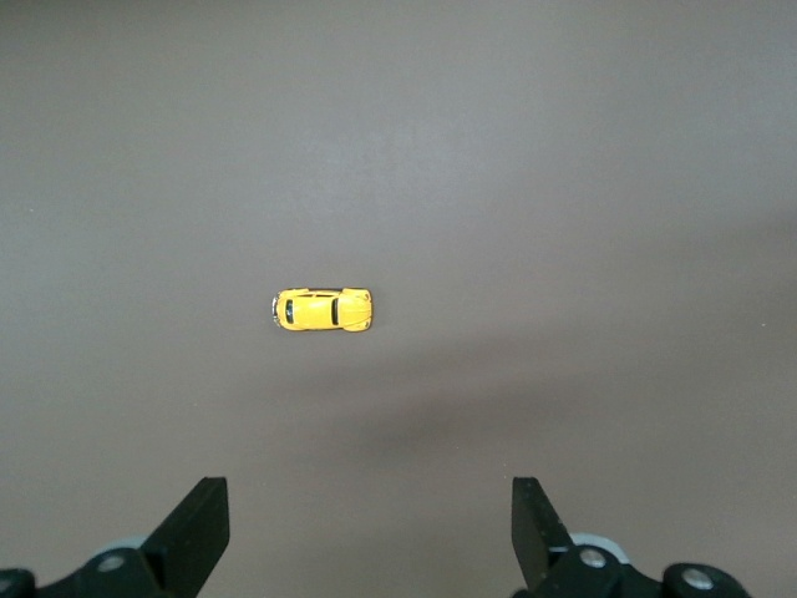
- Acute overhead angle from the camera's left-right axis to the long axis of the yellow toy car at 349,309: 0°
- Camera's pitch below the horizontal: 83°
